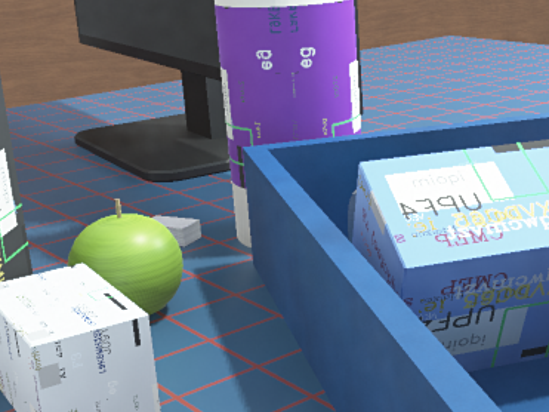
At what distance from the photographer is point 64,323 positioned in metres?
0.43

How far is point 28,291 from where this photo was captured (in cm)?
47.2

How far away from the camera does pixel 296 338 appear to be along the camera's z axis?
0.51 meters

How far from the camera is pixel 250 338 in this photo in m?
0.52

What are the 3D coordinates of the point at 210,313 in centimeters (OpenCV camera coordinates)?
(-3.5, 5.9, 56.1)

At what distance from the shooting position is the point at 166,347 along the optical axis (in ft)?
1.71

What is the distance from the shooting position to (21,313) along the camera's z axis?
44.6 cm

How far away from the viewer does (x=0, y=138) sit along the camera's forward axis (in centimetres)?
54.5

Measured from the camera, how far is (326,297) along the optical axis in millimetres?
427

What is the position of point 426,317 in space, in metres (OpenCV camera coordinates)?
(0.065, 0.048, 0.424)

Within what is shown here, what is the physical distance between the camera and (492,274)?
415mm
